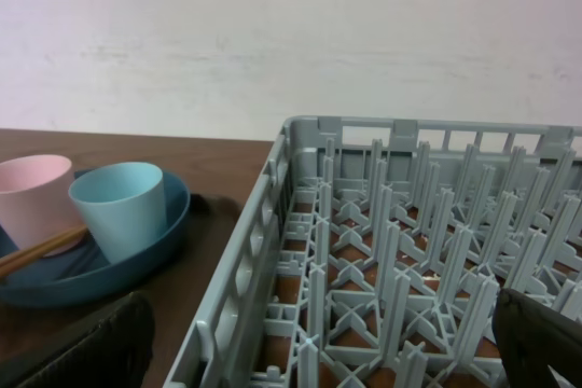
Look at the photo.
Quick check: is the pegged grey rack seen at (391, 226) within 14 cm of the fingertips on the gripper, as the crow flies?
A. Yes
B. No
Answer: B
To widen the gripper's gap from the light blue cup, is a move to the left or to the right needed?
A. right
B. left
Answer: A
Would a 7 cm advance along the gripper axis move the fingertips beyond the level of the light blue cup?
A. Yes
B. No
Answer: B
